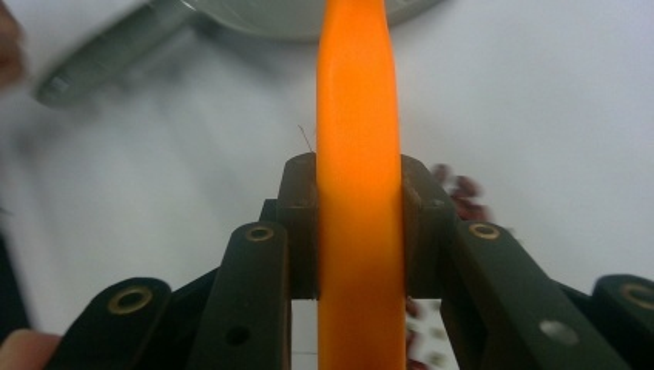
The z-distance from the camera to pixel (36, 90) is 199 mm.
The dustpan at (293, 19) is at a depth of 211 mm.
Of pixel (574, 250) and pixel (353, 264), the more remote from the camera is pixel (574, 250).
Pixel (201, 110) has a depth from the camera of 217 mm.
